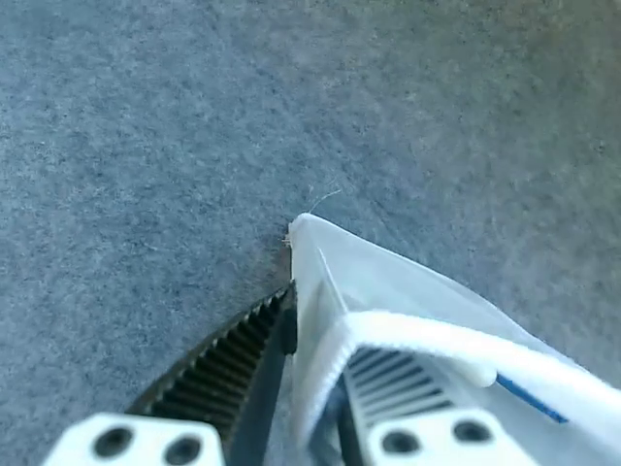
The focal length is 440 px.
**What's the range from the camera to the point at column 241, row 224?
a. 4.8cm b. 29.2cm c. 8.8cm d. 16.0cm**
b.

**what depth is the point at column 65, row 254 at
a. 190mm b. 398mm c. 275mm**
c.

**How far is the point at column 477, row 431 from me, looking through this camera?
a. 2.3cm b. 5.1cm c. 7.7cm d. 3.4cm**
c.

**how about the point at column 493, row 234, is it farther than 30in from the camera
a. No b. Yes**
a.

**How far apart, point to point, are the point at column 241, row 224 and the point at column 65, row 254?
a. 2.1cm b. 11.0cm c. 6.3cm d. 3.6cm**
b.

